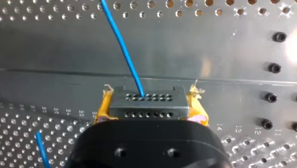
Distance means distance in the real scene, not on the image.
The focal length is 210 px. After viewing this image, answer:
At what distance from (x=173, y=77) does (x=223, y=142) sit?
0.095 metres

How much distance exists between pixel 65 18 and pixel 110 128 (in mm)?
221

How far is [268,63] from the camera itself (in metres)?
0.212

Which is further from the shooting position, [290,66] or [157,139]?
[290,66]

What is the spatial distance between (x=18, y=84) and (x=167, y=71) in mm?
220

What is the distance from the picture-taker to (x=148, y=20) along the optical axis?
233 millimetres

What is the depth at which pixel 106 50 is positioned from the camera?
255 mm

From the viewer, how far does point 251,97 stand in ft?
0.736

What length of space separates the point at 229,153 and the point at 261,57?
0.114 m

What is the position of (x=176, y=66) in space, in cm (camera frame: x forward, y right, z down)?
(23.7, 3.2, -2.3)

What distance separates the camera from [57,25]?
0.867 ft

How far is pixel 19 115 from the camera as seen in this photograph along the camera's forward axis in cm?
31.9

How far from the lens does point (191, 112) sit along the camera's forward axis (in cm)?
11.3

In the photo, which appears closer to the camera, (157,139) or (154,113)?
(157,139)

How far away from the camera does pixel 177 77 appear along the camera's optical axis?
240mm

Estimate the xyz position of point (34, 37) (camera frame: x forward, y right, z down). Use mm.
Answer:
(277, -149, -65)

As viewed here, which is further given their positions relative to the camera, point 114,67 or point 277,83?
point 114,67
